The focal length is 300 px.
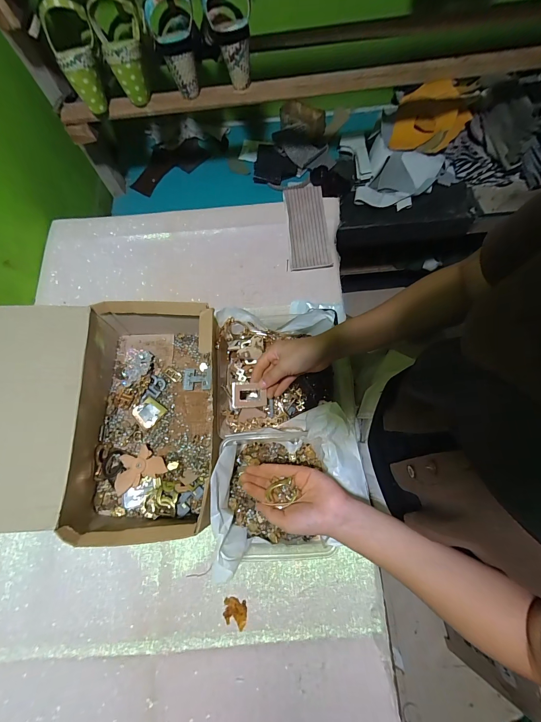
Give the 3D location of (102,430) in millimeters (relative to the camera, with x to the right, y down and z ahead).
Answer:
(-284, 118, 509)

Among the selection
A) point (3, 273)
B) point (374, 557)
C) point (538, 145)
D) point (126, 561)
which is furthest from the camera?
point (538, 145)

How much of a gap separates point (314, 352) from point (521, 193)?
75.4 centimetres

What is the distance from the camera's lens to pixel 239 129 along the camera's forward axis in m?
0.900

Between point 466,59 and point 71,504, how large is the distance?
0.986 m

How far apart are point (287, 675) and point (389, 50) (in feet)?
3.833

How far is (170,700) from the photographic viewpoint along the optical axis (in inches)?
15.89

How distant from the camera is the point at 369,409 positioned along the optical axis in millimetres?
453

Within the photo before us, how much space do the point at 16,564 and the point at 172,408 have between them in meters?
0.321

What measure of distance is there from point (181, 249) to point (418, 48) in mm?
704

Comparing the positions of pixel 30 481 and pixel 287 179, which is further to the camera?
pixel 287 179

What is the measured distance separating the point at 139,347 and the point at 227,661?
0.505 m

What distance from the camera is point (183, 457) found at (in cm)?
49.5

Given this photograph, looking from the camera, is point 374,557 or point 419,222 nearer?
point 374,557

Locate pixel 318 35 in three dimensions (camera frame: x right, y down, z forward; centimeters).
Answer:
(9.8, -66.5, 64.0)

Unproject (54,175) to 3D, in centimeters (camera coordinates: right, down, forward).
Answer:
(-49.8, -42.6, 71.1)

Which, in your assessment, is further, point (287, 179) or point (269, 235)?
point (287, 179)

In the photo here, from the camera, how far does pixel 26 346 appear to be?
1.479ft

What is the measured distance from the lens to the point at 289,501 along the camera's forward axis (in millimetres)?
378

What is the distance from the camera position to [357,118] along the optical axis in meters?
0.878

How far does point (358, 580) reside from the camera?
1.433 feet

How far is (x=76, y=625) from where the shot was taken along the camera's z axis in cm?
43.3

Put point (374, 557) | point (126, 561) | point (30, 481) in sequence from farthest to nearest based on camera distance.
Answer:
point (126, 561), point (30, 481), point (374, 557)
